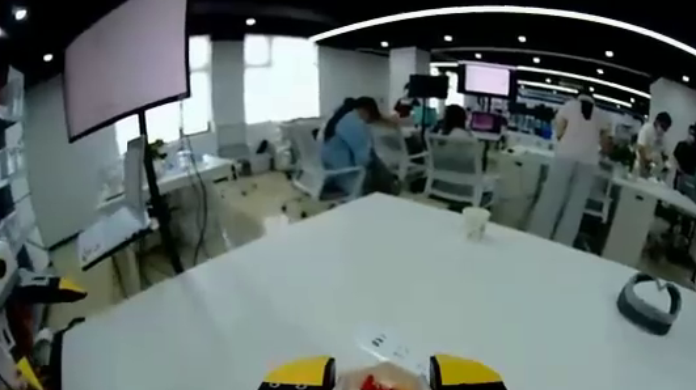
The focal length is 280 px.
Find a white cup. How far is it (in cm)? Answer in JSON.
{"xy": [476, 217], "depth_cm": 71.5}
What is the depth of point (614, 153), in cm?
190.8
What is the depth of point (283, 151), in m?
4.291
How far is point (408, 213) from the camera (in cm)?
91.0
